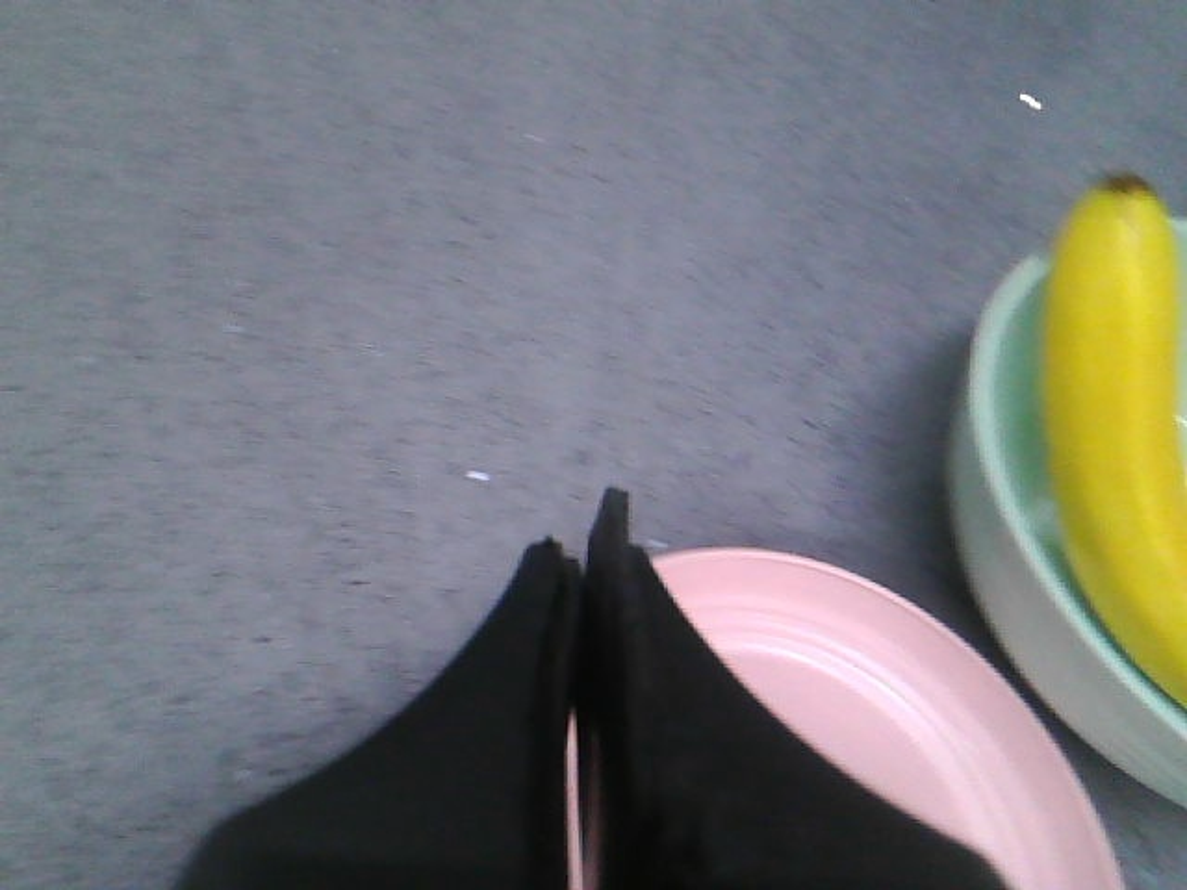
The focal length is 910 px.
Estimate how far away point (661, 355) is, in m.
0.392
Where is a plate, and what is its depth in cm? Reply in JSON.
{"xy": [876, 685], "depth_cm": 30.7}
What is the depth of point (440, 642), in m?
0.316
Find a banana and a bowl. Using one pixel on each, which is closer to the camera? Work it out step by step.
Banana: pixel (1110, 325), depth ≈ 28.7 cm
Bowl: pixel (1028, 594), depth ≈ 25.2 cm
Comparison: 25.2 < 28.7
Closer: bowl
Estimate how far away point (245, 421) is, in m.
0.358
